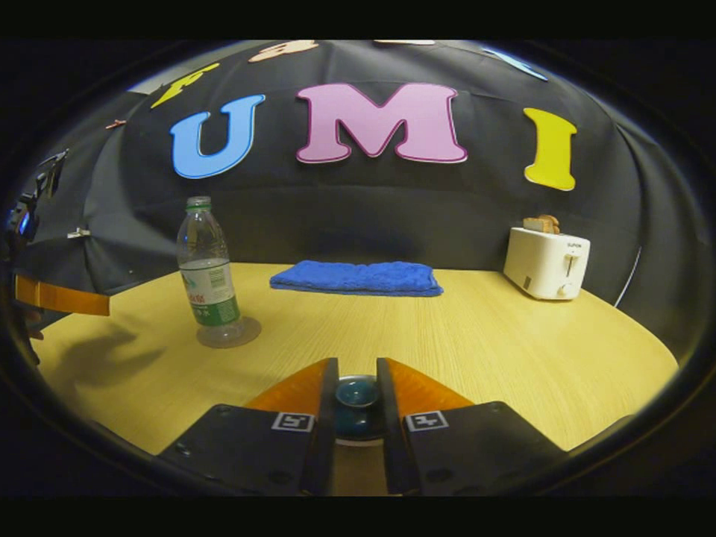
- Tell me which of pixel 441,391 and pixel 408,219 sits nearer to the lens.
- Pixel 441,391
- Give the depth of pixel 347,101 relative to the camera.
- 45.4 centimeters
- Depth estimate for pixel 200,232, please.
- 23.5 centimeters
